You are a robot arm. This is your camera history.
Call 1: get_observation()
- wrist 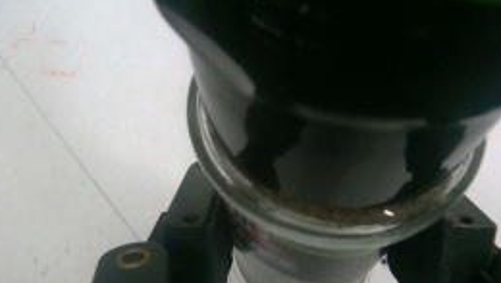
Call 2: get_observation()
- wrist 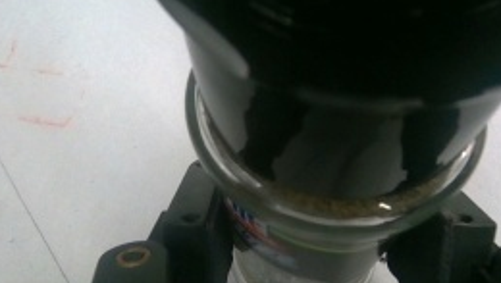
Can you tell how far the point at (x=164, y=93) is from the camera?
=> Around 6.3 inches.
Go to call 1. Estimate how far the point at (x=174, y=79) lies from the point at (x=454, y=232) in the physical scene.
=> That's roughly 7.0 inches.
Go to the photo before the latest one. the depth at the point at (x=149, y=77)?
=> I'd say 8.8 inches.
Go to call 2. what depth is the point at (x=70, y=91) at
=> That's 6.4 inches.
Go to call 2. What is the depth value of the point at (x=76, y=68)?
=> Approximately 6.6 inches.
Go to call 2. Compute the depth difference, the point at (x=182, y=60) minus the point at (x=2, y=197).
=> by 1.1 inches
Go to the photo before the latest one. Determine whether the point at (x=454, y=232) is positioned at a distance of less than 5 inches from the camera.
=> yes
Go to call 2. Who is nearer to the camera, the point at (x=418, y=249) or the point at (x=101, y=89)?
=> the point at (x=418, y=249)
